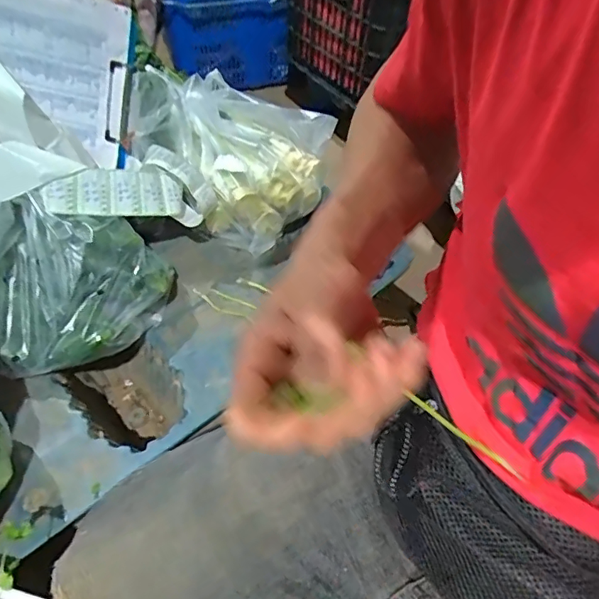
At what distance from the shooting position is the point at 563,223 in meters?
0.238

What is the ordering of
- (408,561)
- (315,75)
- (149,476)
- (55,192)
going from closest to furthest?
(408,561), (149,476), (55,192), (315,75)

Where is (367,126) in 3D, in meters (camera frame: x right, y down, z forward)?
(0.055, -0.139, 0.417)

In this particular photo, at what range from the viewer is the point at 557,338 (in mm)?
264

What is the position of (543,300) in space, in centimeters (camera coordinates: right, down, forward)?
(12.3, 0.1, 26.1)

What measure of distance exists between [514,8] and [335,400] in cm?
19.8

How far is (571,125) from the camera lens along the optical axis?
218 millimetres

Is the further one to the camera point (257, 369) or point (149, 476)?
point (149, 476)

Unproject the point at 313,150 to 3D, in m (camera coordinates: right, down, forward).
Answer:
(0.025, -0.267, 0.926)

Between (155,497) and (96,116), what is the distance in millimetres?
563

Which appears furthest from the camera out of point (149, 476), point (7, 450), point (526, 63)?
point (7, 450)

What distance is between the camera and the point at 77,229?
67.5 cm

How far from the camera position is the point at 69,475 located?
62.3 cm

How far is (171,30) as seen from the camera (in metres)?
1.180

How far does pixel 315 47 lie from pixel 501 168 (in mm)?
1000

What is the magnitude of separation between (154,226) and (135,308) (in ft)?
0.592

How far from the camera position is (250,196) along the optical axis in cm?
80.8

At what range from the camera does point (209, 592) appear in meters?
0.408

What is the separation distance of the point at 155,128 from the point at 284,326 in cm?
67.4

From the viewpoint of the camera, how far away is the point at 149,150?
78.3 centimetres

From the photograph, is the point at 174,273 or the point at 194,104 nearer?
the point at 174,273

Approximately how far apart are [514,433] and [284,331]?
0.169 meters

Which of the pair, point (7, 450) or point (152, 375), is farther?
point (152, 375)
